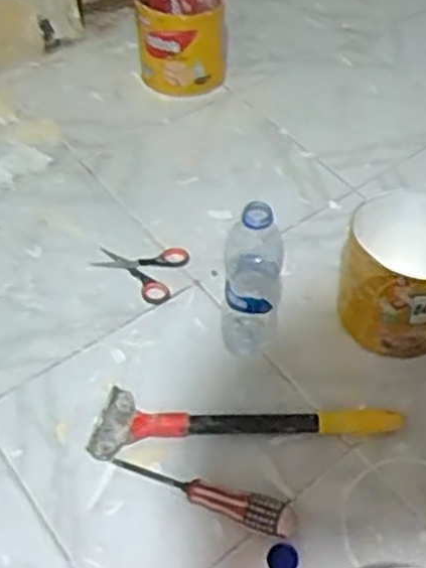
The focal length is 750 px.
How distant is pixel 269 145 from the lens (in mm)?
1233

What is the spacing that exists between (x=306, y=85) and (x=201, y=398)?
2.268 ft

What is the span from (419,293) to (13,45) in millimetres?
895

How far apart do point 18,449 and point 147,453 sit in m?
0.144

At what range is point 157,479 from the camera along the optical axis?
34.08 inches

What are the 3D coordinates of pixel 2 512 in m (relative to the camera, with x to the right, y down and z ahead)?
(-0.212, 0.229, 0.862)

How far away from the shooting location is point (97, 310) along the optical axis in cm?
102.4

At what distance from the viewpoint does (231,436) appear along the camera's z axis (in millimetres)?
892

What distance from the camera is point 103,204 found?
45.07 inches

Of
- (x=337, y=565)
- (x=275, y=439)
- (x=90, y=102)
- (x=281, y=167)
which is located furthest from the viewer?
(x=90, y=102)

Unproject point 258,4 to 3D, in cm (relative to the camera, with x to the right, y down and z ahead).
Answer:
(9.3, -59.0, 153.2)

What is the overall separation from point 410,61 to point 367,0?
0.242 m

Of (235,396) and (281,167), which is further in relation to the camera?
(281,167)

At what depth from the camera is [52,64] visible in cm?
138.7

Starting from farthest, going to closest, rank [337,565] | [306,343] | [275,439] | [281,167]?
[281,167] → [306,343] → [275,439] → [337,565]

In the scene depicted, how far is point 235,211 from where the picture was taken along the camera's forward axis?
3.656 ft

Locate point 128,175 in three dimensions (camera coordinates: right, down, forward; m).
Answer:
(-0.128, -0.169, 1.177)

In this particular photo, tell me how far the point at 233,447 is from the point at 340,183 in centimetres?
47.3

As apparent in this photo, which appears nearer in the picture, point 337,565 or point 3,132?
point 337,565

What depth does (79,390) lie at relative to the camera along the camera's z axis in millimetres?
942

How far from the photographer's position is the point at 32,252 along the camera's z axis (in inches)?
43.13

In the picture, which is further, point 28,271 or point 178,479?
point 28,271

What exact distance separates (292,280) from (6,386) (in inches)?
14.84
